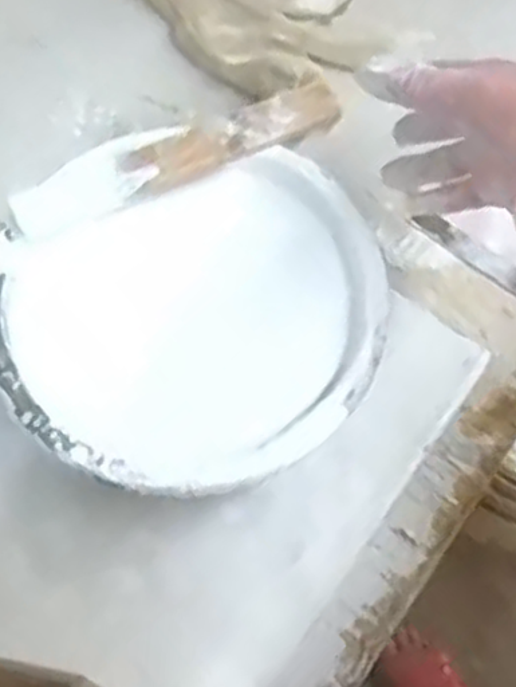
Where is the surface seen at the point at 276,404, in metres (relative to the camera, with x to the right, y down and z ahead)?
(0.010, 0.034, 0.516)

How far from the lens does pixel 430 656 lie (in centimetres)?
113.8

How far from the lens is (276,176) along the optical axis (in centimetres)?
55.2

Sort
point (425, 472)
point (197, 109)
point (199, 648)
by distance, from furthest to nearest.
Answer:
point (197, 109), point (425, 472), point (199, 648)

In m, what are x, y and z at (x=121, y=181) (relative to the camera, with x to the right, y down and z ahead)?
(-0.080, -0.094, 0.538)

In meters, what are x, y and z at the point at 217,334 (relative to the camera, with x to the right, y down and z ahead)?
(-0.023, -0.005, 0.524)

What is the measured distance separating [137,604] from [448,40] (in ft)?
1.60

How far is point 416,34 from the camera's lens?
2.400 feet

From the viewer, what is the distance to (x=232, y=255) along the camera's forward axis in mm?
537

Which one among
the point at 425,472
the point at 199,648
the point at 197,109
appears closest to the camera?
the point at 199,648

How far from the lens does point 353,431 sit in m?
0.57

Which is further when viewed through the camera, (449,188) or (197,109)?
(197,109)

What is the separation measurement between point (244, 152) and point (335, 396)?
0.16 metres

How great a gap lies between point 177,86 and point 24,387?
294mm

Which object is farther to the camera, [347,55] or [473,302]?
[347,55]

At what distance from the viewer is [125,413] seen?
49.3cm

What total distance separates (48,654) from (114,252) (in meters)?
0.22

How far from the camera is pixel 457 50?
2.406ft

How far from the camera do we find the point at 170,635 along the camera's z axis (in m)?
0.52

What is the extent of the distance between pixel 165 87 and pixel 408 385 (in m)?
0.29

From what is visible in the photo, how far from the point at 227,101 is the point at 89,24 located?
127mm

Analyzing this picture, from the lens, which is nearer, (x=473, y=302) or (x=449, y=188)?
(x=449, y=188)

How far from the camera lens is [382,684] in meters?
1.21
